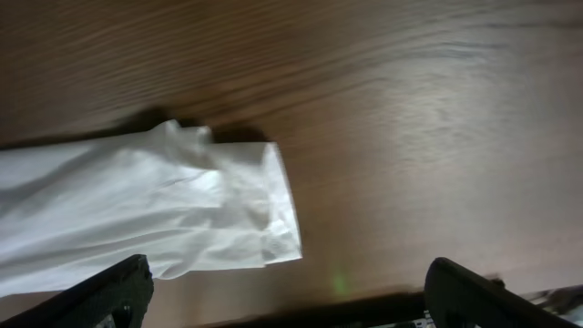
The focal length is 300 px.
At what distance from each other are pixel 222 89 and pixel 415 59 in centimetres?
10.7

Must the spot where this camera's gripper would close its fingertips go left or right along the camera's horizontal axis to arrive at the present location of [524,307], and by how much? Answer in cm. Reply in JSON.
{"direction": "right", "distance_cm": 5.0}

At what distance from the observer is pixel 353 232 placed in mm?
270

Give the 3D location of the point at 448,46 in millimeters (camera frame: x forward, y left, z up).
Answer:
(155, -84, 61)

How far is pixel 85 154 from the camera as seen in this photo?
0.182m

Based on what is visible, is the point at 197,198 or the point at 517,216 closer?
the point at 197,198

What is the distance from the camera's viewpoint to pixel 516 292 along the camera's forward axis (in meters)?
0.391

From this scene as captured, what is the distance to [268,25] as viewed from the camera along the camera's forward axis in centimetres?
14.3

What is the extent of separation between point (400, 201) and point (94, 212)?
0.230 meters

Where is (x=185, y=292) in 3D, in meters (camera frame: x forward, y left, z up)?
(0.338, 0.119, -0.149)

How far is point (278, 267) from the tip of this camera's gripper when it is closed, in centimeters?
22.4

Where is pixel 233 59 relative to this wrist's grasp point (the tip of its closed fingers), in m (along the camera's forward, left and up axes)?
(0.059, 0.029, 0.089)

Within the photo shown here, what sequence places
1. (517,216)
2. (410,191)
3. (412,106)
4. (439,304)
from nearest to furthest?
(439,304) < (412,106) < (410,191) < (517,216)

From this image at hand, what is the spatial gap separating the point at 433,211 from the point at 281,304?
226 millimetres

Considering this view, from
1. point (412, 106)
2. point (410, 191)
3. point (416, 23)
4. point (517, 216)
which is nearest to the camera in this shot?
point (416, 23)

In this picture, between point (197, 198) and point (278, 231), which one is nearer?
point (197, 198)

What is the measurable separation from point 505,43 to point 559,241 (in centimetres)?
26.4

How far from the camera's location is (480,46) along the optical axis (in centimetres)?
15.6

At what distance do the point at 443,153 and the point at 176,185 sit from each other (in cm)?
18.3

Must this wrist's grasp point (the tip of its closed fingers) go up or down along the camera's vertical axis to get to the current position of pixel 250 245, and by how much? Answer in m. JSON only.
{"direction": "down", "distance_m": 0.037}

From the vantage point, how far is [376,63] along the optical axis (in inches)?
6.26

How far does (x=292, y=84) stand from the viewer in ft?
0.541

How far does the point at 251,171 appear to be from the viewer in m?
0.187

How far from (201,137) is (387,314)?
33.7cm

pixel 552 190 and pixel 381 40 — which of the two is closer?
pixel 381 40

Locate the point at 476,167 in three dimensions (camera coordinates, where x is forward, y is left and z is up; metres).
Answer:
(0.219, -0.140, -0.003)

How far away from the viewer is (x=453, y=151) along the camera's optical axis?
0.207 meters
